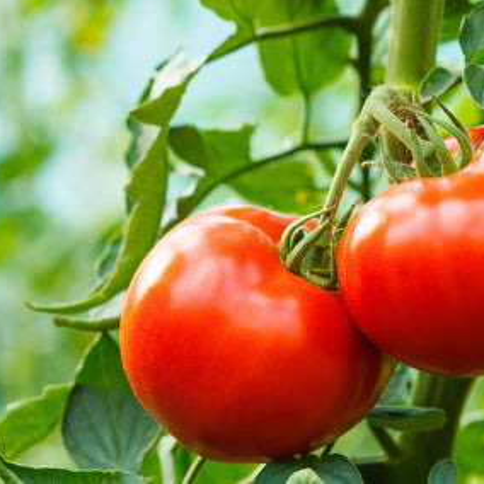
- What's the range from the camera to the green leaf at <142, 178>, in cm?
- 48.3 centimeters.
